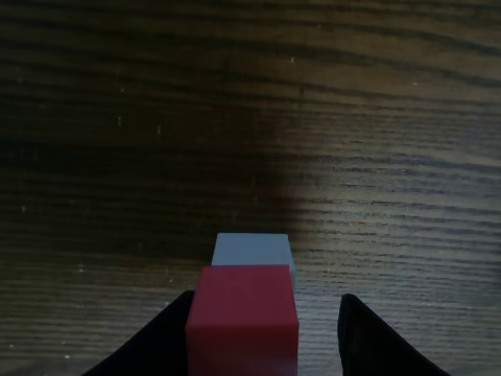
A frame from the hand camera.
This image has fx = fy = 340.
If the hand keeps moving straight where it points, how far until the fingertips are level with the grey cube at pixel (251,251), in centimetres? 1.8 cm
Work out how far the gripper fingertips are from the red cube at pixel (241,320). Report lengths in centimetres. 2.8 cm
